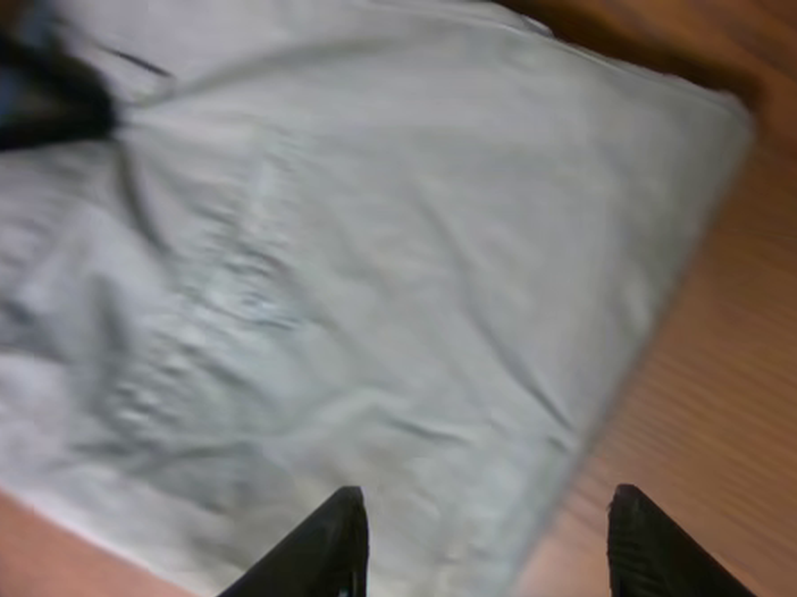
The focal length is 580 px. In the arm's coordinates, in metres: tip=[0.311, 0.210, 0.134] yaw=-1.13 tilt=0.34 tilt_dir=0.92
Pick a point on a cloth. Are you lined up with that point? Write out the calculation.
Cloth: pixel (274, 302)
Where the gripper would land: (546, 362)
Offset right in the picture ≈ -0.118 m
Offset up in the picture ≈ 0.021 m
Picture right, in the arm's axes = (cos(yaw), sin(yaw)) = (cos(-1.13), sin(-1.13)) = (0.427, -0.904)
Picture up, in the arm's axes = (-sin(yaw), cos(yaw)) = (0.904, 0.427)
Move = offset right × picture right + offset up × picture up = -0.118 × (0.427, -0.904) + 0.021 × (0.904, 0.427) = (-0.031, 0.116) m
Goal = tip + move = (0.311, 0.210) + (-0.031, 0.116) = (0.280, 0.326) m
Distance to move = √((-0.031)² + 0.116²) = 0.120 m
Lined up (within 0.02 m)? 0.120 ≥ 0.02, so no
